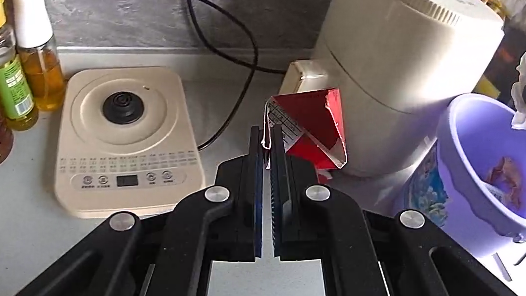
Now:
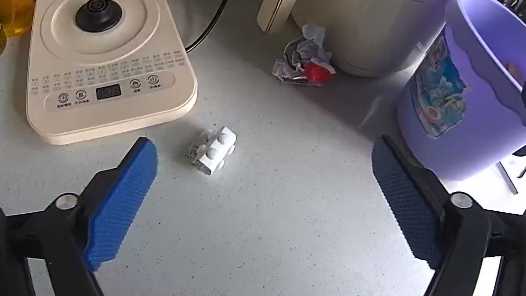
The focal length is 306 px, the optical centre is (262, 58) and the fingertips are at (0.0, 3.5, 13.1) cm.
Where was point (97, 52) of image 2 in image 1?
[120, 143]
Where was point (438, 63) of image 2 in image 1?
[428, 173]
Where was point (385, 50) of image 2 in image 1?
[383, 155]
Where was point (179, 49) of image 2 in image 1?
[192, 149]
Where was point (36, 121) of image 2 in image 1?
[62, 195]
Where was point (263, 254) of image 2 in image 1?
out of view
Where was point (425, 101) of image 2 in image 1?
[414, 205]
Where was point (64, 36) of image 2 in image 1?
[91, 123]
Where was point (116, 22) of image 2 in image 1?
[138, 117]
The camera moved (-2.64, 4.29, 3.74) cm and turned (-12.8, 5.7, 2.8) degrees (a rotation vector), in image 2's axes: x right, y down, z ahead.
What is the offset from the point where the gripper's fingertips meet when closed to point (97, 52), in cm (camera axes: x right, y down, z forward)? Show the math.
In image 1: (120, 143)
Lens distortion: too large to triangulate
Depth ≈ 27.8 cm
Right of the camera ≈ -16.7 cm
Down from the camera ≈ -0.6 cm
Offset = (right, down, depth) − fingertips = (-16.7, -0.6, 27.8) − (0.0, 3.5, 13.1) = (-16.7, -4.1, 14.7) cm
Would the fingertips close on that exact spot? no
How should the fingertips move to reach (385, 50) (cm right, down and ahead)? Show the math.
In image 1: (383, 155)
Lens distortion: too large to triangulate
Depth ≈ 33.6 cm
Right of the camera ≈ 14.3 cm
Down from the camera ≈ -1.0 cm
Offset = (right, down, depth) − fingertips = (14.3, -1.0, 33.6) − (0.0, 3.5, 13.1) = (14.3, -4.5, 20.5) cm
Would the fingertips close on that exact spot? no
